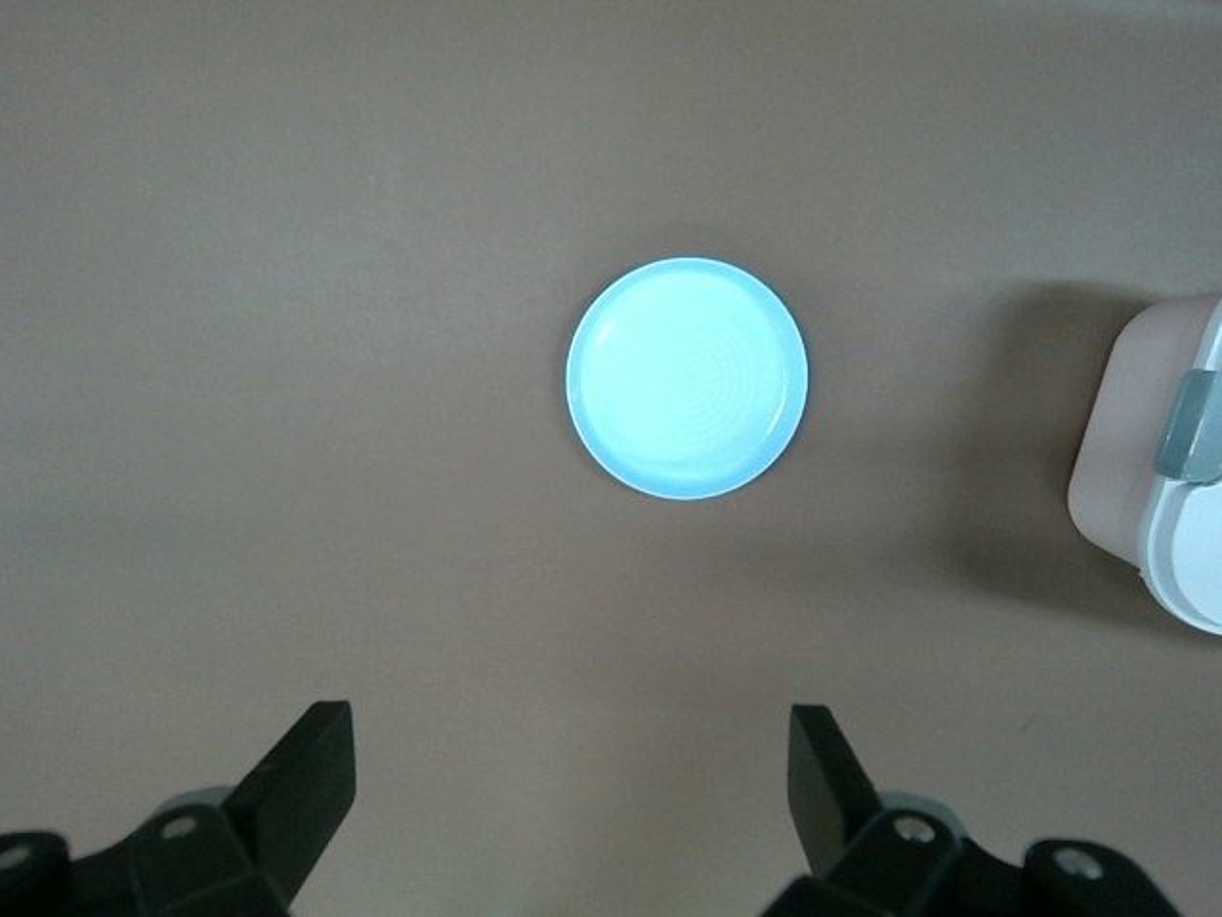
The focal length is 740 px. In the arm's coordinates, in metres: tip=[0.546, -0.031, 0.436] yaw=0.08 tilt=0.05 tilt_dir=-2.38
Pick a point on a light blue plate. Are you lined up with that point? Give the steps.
Light blue plate: at (684, 354)
Where the gripper would land: (624, 481)
Gap right in the image ≈ 0.050 m
Gap up in the image ≈ 0.098 m
Image right, in the arm's axes = (cos(yaw), sin(yaw)) = (cos(0.08), sin(0.08)) = (0.997, 0.080)
Image up, in the arm's axes = (-sin(yaw), cos(yaw)) = (-0.080, 0.997)
Move = gap right * image right + gap up * image up = 0.050 * (0.997, 0.080) + 0.098 * (-0.080, 0.997) = (0.042, 0.102) m
Goal = tip + move = (0.546, -0.031) + (0.042, 0.102) = (0.588, 0.071) m
Length of the move = sqrt(0.042^2 + 0.102^2) = 0.110 m
Lined up (within 0.02 m)? 0.110 >= 0.02, so no
